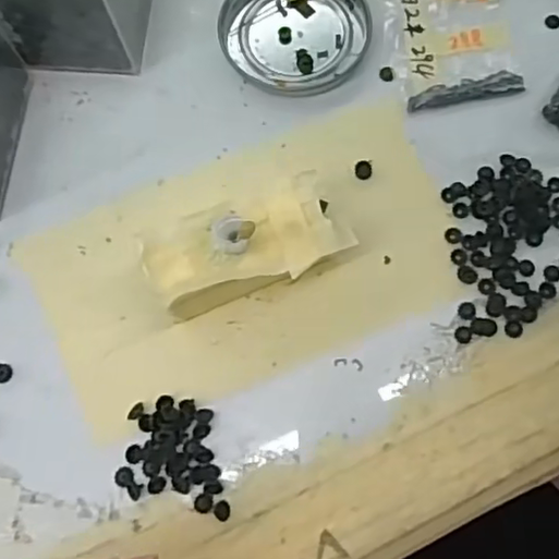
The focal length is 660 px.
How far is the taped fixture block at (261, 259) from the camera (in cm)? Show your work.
Opposite edges: (150, 284), (334, 217)
Actual size: about 8.9 cm
Apparent size = sqrt((334 - 150)^2 + (284 - 217)^2) = 196 px
Distance from the camera = focal length * actual size / apparent size = 660 * 8.9 / 196 = 30.0 cm
